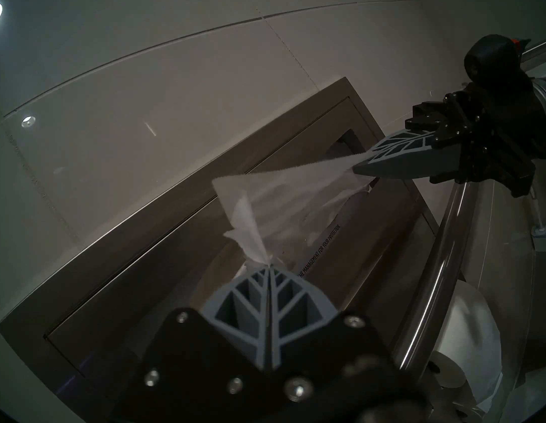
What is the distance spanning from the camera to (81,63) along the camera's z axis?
0.163 m

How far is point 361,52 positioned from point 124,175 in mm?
410

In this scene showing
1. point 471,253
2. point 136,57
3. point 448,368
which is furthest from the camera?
point 471,253

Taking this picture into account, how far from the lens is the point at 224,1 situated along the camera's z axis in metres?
0.250

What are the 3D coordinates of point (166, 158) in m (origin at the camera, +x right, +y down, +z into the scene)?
(-0.085, -0.042, 0.189)

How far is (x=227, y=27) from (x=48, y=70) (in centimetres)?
18.7

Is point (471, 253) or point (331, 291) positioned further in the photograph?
point (471, 253)

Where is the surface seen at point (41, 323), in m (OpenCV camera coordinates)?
(-0.144, 0.071, 0.121)

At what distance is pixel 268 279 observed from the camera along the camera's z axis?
10.0 cm

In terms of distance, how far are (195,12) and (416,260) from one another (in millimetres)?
413

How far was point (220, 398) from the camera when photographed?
0.051 metres

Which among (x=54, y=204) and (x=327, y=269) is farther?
(x=327, y=269)

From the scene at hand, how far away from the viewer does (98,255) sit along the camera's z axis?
0.148 m

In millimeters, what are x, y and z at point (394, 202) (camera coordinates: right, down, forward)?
(165, -11, 323)

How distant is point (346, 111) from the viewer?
0.306m

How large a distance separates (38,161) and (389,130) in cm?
42.0

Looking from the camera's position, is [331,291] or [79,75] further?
[331,291]

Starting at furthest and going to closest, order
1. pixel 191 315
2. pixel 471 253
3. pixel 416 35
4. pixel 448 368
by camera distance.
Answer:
1. pixel 416 35
2. pixel 471 253
3. pixel 448 368
4. pixel 191 315

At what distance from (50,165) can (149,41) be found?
0.142 metres

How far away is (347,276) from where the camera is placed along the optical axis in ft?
0.847

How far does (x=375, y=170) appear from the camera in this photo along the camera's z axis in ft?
0.647

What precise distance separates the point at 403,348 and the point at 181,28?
37.3 centimetres

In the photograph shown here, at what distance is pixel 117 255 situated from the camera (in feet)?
0.507
